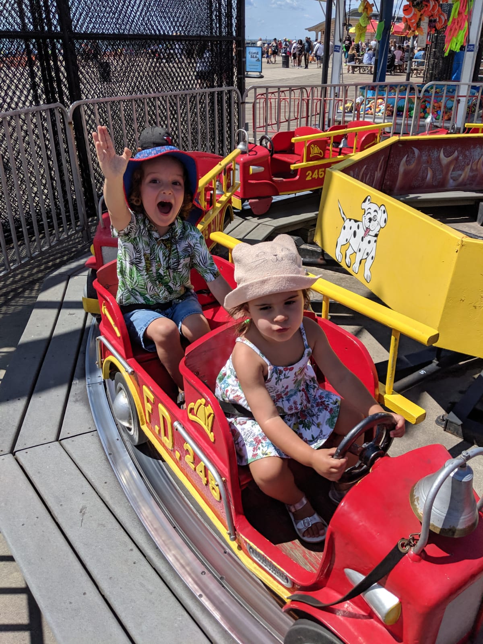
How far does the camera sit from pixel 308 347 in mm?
2043

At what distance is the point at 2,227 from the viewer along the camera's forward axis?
4578 mm

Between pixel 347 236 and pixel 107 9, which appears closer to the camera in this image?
pixel 347 236

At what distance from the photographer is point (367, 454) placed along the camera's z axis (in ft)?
5.28

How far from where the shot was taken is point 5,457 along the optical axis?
262cm

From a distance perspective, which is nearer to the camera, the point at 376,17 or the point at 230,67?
the point at 230,67

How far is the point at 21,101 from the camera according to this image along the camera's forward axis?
199 inches

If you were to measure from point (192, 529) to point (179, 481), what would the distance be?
0.99 ft

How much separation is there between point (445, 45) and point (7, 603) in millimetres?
14610

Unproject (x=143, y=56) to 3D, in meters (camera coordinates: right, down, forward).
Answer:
(-1.20, -3.25, 6.16)

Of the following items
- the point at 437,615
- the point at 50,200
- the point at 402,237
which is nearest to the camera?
the point at 437,615

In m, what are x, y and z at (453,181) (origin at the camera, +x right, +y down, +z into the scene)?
(3.16, -2.09, 7.50)

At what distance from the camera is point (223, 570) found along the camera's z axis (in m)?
2.08

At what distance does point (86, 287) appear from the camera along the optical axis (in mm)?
3930

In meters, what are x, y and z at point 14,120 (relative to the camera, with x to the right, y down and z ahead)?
(-2.14, -1.90, 4.74)

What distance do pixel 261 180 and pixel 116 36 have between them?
230 centimetres

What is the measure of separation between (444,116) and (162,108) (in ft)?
30.0

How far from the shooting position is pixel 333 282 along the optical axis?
5.15m

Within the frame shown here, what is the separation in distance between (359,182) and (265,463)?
110 inches

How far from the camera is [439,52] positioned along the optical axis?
53.4 feet

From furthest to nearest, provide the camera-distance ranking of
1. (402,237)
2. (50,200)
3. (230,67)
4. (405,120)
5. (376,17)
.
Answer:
(376,17) > (405,120) > (230,67) > (50,200) > (402,237)

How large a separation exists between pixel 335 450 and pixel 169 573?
38.5 inches

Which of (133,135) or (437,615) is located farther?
(133,135)
